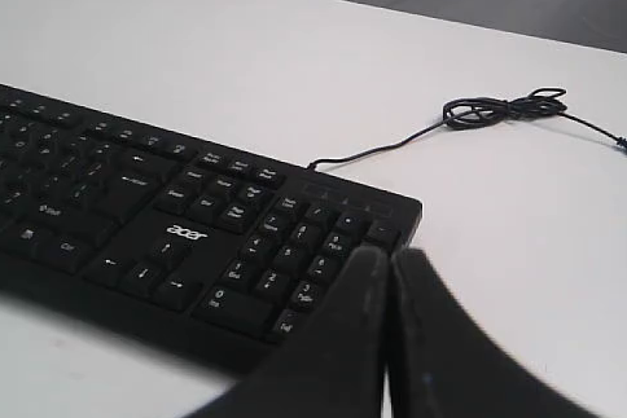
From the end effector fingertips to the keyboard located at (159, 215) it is 262 millimeters.
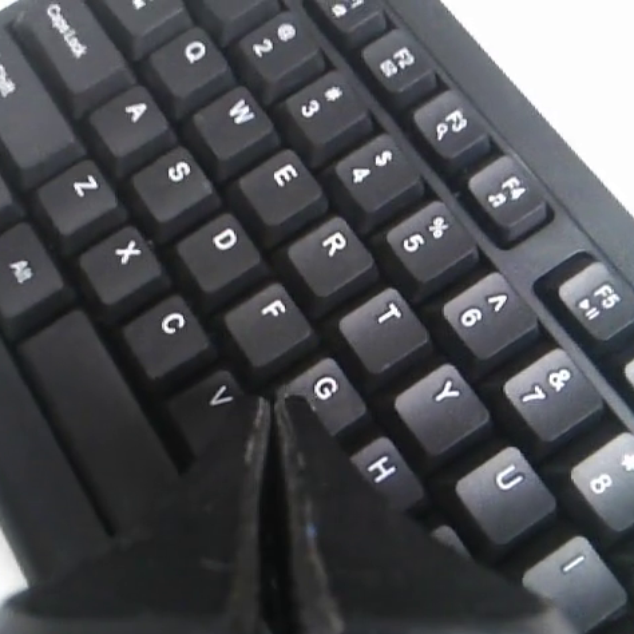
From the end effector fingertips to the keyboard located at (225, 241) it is 50 millimeters.
